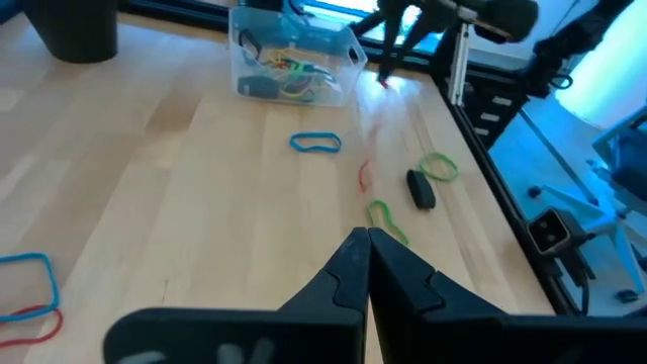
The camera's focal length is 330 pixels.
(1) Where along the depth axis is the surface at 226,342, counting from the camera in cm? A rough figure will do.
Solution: 4 cm
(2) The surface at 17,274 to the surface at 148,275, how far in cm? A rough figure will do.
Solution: 9 cm
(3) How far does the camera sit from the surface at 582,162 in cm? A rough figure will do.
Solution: 236 cm
